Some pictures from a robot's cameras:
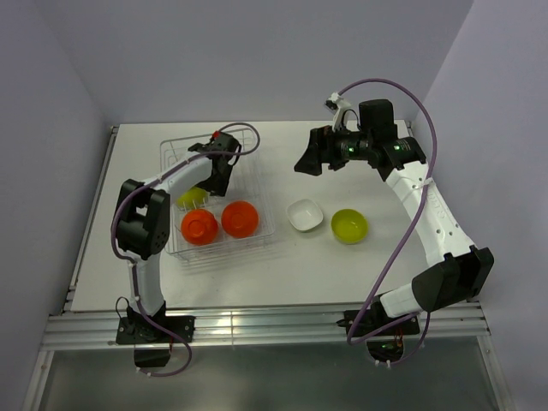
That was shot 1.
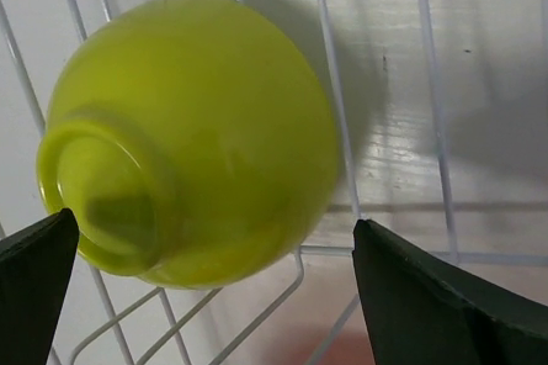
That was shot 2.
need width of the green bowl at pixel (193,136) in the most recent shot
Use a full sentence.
The real width of the green bowl at pixel (193,136) in the most recent shot is roughly 3.6 inches.
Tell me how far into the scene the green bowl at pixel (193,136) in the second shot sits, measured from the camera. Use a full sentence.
From the look of it, the green bowl at pixel (193,136) in the second shot is 5.3 inches from the camera.
